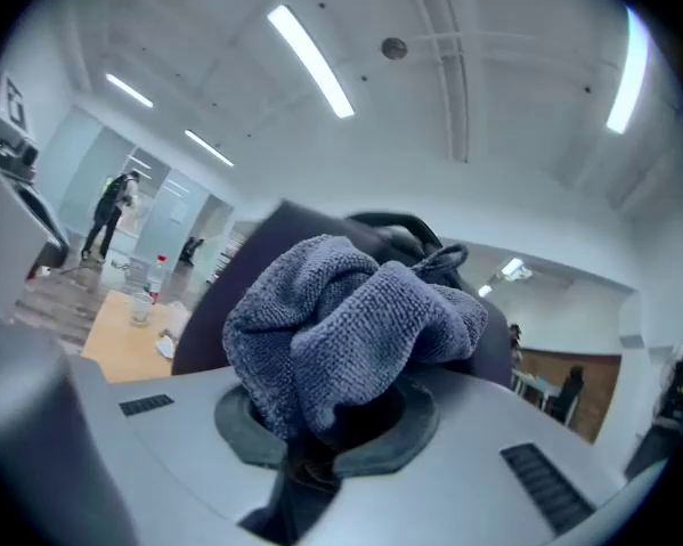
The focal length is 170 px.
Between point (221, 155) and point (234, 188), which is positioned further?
point (234, 188)

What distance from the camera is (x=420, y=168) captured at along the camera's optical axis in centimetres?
224.7

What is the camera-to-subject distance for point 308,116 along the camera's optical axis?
90.32 inches

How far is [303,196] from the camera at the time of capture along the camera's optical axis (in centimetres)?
324.5

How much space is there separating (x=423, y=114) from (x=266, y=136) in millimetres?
3182

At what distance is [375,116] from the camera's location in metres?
1.971

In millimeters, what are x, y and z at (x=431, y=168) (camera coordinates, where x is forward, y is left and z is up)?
(2160, -1364, 1538)

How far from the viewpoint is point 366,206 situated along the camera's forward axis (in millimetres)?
2538

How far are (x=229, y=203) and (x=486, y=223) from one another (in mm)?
5858

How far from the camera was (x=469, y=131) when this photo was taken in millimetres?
1491

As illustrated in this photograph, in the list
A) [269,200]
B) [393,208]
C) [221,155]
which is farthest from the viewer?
[269,200]

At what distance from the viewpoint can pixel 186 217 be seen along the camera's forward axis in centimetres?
340.0

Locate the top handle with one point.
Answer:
(408, 221)

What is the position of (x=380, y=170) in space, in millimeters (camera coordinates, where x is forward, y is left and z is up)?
(2531, -655, 1675)

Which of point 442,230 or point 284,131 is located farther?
point 284,131

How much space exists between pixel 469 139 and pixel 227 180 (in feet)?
18.431

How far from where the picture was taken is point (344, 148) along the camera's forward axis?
277.4 centimetres

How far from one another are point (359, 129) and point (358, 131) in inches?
2.51
